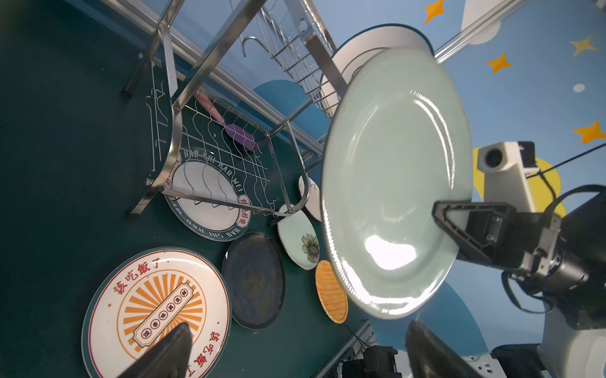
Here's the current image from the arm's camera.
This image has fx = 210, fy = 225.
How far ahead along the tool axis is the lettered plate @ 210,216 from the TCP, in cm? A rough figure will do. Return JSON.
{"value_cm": 31}
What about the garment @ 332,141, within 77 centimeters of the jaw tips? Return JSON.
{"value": null}
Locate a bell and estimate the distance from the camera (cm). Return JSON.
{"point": null, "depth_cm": null}
